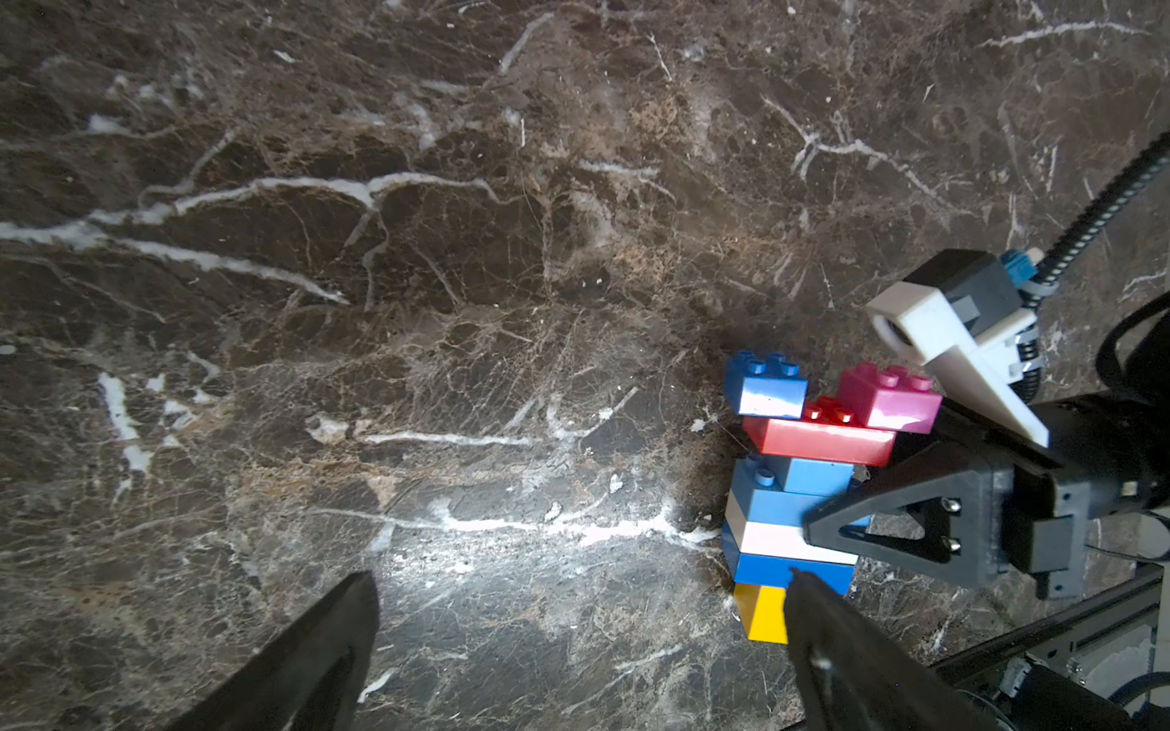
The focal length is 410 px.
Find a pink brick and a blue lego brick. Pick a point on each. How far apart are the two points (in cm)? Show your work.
Pink brick: at (891, 399), depth ≈ 19.7 cm
Blue lego brick: at (765, 389), depth ≈ 20.1 cm
Difference across the image ≈ 5.9 cm
Depth difference = 20.1 - 19.7 = 0.4 cm
Distance = √(difference across the image² + depth difference²) = √(5.9² + 0.4²) = 5.9 cm
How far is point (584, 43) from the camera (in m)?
0.216
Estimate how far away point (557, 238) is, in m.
0.218
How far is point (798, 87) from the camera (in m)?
0.265
